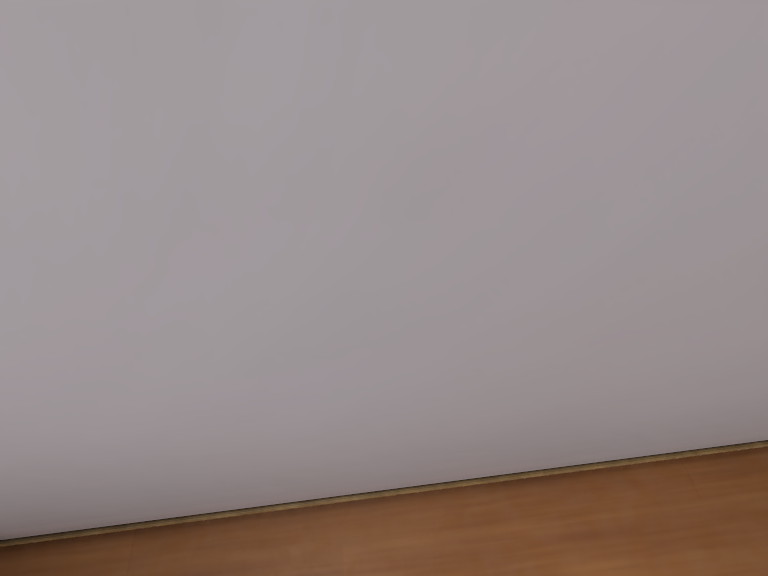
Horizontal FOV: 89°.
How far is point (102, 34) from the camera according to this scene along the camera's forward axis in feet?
0.213

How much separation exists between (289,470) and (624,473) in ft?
2.508

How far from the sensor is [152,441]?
11.36 inches

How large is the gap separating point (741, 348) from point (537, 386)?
0.429 ft

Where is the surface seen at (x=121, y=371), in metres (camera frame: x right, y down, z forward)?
(-0.120, 0.038, 0.178)

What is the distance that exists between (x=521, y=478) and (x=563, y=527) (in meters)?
0.116

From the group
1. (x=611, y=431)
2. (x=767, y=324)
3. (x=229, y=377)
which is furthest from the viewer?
(x=611, y=431)

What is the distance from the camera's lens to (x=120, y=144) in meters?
0.082

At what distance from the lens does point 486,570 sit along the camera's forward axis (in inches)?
30.51

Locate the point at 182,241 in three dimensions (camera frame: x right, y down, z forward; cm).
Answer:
(-5.7, -1.3, 11.0)

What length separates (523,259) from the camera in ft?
0.449

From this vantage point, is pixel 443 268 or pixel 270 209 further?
pixel 443 268

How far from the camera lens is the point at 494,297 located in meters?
0.158

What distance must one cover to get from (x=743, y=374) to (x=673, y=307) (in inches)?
8.31

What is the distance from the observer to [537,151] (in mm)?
96

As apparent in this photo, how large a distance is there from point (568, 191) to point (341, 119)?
0.067 m

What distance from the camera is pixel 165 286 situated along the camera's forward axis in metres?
0.127

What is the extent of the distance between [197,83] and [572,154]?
8.7cm

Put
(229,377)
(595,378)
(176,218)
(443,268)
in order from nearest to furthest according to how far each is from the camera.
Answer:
(176,218)
(443,268)
(229,377)
(595,378)

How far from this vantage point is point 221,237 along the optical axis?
11.0cm

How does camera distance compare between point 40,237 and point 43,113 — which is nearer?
point 43,113

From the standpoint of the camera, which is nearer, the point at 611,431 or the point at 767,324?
the point at 767,324

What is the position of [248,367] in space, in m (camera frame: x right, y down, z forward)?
(-0.066, 0.039, 0.191)
